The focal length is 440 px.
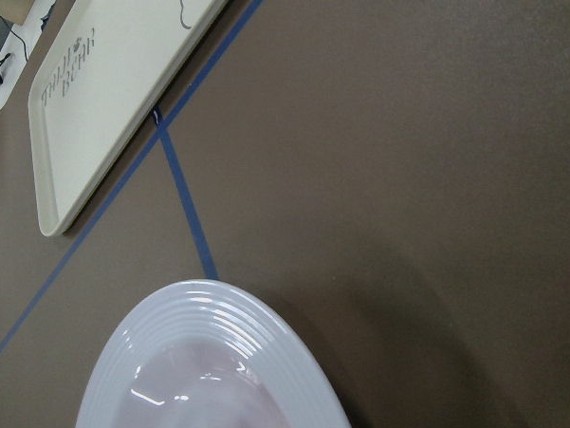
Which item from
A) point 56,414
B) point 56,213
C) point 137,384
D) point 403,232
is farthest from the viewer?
point 56,213

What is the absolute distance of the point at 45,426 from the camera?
0.387 metres

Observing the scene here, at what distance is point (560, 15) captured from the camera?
169mm

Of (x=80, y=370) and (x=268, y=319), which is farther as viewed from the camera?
(x=80, y=370)

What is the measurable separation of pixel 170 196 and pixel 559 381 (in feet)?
0.860

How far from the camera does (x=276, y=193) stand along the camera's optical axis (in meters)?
0.253

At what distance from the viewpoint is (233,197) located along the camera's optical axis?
0.277 m

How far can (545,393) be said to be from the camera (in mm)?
148

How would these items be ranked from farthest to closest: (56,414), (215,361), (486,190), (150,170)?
(56,414) > (150,170) > (215,361) > (486,190)

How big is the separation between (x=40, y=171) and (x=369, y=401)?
451 mm

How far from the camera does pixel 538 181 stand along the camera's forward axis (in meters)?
0.163

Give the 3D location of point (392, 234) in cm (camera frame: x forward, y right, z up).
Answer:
(19.9, 4.9, -0.9)

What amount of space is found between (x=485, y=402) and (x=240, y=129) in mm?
205

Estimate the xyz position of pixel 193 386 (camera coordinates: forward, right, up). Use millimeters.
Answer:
(242, -50, -95)

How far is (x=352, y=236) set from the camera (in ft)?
0.698

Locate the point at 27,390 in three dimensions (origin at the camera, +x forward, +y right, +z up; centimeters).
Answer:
(42.5, -24.7, -17.0)

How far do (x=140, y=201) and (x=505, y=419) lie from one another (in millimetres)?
288

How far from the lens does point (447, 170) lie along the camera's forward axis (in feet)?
0.615

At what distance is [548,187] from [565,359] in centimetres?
6.0

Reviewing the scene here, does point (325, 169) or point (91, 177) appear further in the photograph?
point (91, 177)

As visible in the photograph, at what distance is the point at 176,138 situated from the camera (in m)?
0.335

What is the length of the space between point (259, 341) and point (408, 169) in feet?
0.336

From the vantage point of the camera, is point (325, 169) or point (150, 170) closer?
point (325, 169)
